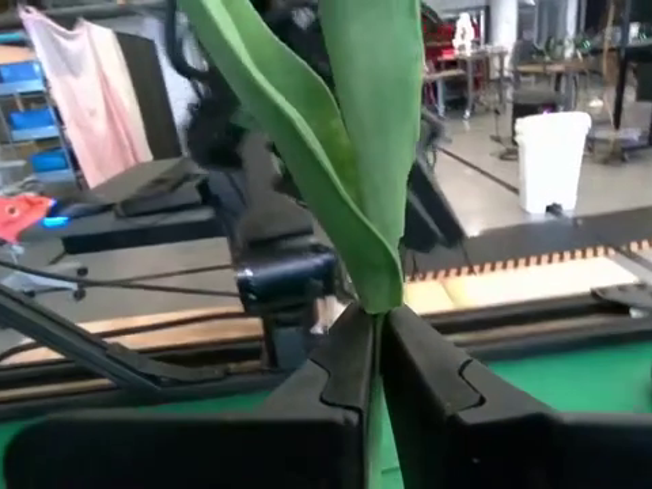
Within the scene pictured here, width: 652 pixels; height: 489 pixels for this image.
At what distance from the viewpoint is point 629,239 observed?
2.675 meters

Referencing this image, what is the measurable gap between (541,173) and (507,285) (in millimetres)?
2979

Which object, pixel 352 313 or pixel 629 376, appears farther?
pixel 629 376

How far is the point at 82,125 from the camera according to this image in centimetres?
354.3

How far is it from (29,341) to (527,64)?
5.185 m

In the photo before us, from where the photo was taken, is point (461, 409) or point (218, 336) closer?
point (461, 409)

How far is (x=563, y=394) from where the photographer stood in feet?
1.208

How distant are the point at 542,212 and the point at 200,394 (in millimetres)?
3343

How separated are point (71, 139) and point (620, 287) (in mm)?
3874

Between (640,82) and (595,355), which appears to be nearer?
(595,355)

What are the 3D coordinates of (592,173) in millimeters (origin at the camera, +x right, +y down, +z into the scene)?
(2480, -662, 4012)

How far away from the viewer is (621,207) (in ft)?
10.436

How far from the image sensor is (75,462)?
0.118ft

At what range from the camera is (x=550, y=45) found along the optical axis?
445.1 centimetres

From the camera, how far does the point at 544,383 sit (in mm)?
383

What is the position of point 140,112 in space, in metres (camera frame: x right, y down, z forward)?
(-1.708, -1.220, 4.069)

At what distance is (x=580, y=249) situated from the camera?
2.643m
